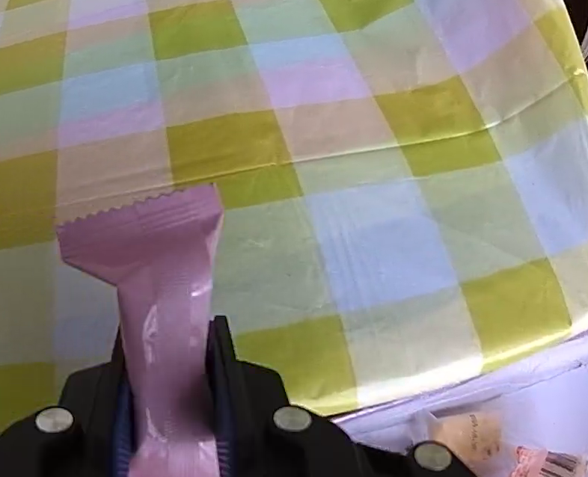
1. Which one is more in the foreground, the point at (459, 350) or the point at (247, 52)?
The point at (459, 350) is closest.
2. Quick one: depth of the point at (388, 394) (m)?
0.173 m, roughly.
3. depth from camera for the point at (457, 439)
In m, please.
Roughly 0.268 m from the viewpoint.
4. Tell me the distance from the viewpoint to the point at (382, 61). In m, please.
I'd say 0.255 m.
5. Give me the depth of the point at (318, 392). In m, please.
The camera is 0.166 m from the point at (318, 392).
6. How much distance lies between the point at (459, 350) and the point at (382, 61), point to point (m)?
I'd say 0.165 m.
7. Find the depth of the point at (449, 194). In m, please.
The depth is 0.215 m.
